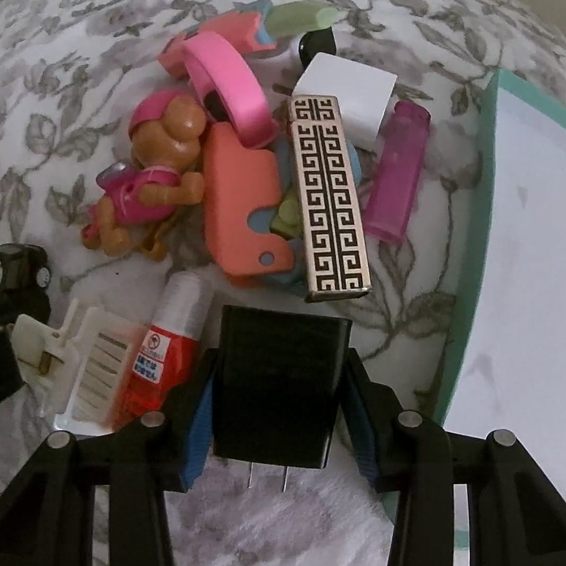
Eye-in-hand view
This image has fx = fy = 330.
**Imagine arms parked at each side of the frame. Which arm, right or left, would need to stretch less to reach the red-and-white glue tube?**
left

**To have a horizontal scan of the image reach the black rectangular plug adapter before the red-and-white glue tube, should it begin at the left or right edge?**
right

